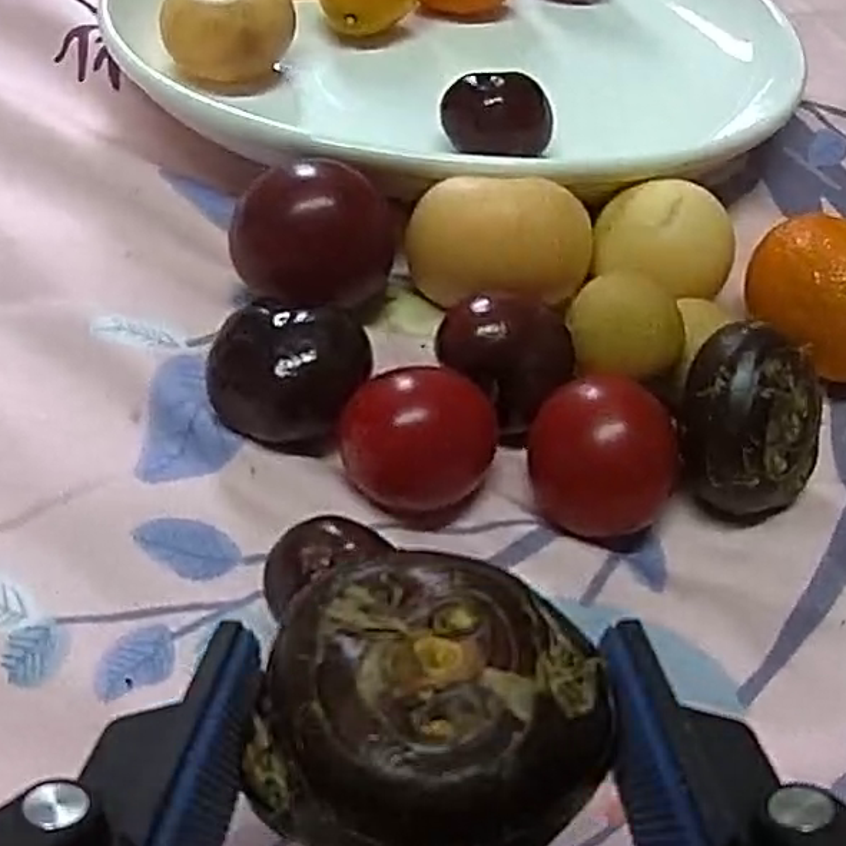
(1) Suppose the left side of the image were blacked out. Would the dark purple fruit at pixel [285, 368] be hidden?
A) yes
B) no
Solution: A
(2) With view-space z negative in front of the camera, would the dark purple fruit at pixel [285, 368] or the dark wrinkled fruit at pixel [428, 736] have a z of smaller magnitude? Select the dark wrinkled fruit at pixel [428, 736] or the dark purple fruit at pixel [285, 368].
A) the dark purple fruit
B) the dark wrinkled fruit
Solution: B
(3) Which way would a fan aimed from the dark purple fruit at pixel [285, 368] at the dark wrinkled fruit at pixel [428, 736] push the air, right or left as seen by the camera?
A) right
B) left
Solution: A
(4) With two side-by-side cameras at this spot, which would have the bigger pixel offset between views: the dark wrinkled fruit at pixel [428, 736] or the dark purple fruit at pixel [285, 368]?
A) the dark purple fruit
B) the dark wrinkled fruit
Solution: B
